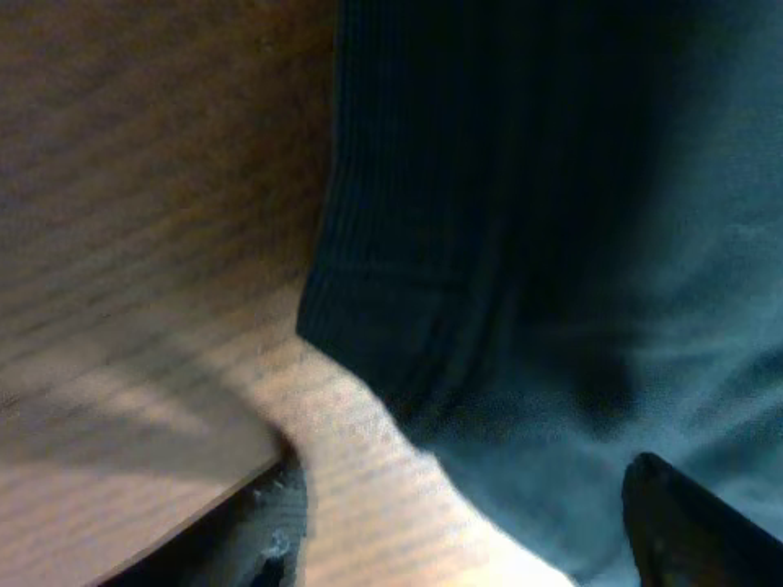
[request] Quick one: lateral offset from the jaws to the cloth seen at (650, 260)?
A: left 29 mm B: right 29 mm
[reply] B
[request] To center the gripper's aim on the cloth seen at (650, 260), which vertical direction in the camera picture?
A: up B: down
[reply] A
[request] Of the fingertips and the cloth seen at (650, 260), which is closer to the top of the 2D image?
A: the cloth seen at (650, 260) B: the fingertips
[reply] A
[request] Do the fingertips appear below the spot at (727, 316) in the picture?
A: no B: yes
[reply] B
